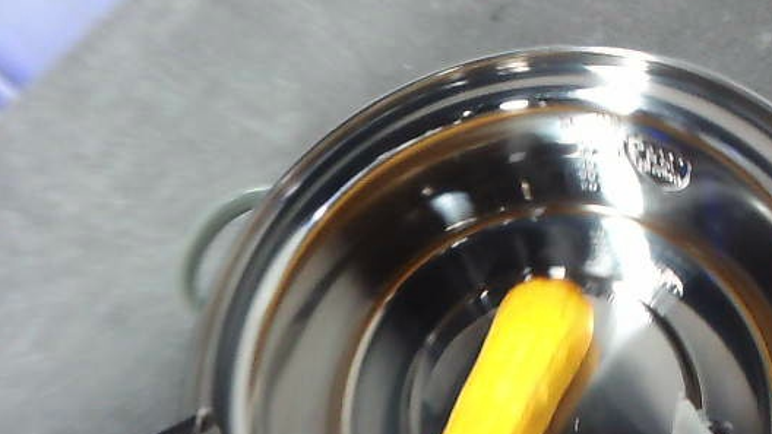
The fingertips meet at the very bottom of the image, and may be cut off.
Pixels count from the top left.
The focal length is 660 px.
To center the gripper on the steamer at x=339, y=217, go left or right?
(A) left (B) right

A

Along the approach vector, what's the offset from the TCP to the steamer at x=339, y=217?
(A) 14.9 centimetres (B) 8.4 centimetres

A

